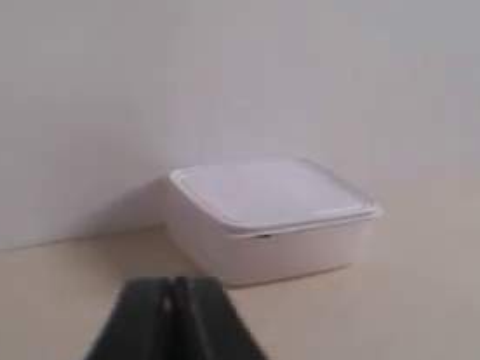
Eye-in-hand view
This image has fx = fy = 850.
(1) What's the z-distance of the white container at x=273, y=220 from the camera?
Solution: That's 76.1 centimetres.
